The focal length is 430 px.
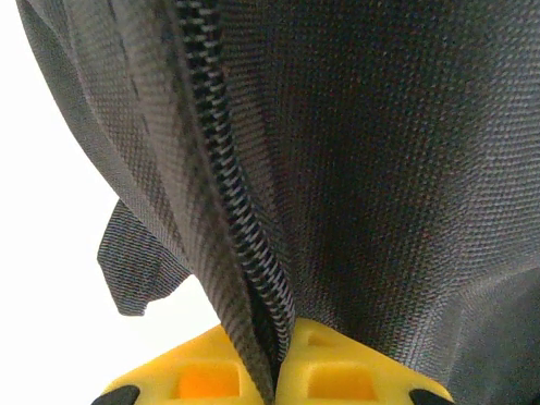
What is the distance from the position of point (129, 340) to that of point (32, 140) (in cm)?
9.7

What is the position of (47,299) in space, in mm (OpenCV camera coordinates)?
(-88, 39, 170)

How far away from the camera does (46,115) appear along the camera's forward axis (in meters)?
0.14

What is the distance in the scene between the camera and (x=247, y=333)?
0.07 metres

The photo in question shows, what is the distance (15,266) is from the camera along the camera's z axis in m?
0.16

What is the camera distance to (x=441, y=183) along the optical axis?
7.3 cm

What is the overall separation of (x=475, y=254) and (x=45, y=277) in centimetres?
15.3

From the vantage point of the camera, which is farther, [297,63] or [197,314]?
[197,314]

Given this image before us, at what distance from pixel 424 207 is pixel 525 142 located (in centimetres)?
2.0

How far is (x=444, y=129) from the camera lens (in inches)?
2.70

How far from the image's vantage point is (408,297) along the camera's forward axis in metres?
0.09

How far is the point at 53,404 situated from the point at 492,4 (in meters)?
0.22

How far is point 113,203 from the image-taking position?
16.5cm

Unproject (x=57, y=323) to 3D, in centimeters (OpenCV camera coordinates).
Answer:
(-8.7, 4.9, 17.5)

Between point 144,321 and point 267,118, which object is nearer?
point 267,118

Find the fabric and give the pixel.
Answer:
[430,118]

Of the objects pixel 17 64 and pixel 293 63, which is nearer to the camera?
pixel 293 63

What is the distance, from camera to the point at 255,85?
0.07 m
